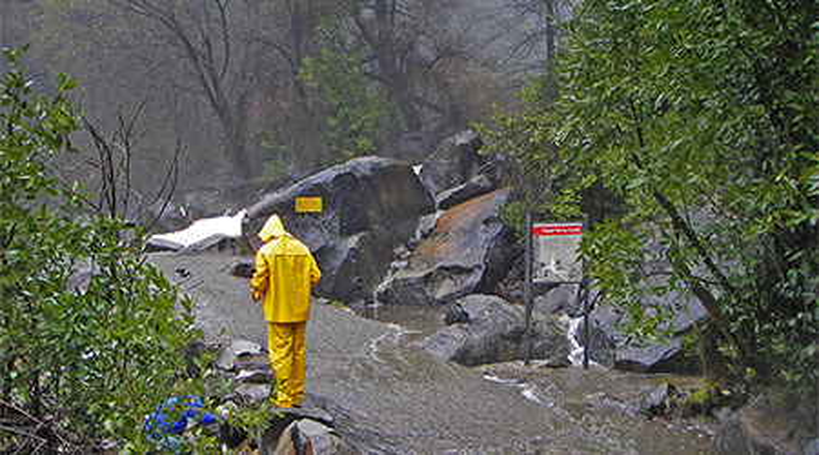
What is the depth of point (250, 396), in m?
6.336
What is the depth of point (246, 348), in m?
9.160
